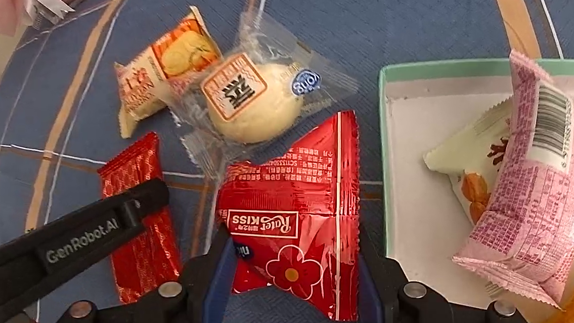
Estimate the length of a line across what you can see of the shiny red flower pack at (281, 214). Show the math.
True size ≈ 5.3 cm
Edges: (216, 213), (359, 216)
Apparent size = √((359 - 216)² + (216 - 213)²) = 143 px
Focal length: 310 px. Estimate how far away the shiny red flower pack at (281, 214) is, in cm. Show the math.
Distance = focal length × true size / apparent size = 310 × 5.3 / 143 = 11.5 cm
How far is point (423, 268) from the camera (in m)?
0.138
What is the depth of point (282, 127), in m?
0.169
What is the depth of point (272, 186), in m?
0.111
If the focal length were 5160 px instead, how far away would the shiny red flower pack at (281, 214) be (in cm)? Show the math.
Distance = focal length × true size / apparent size = 5160 × 5.3 / 143 = 191.2 cm
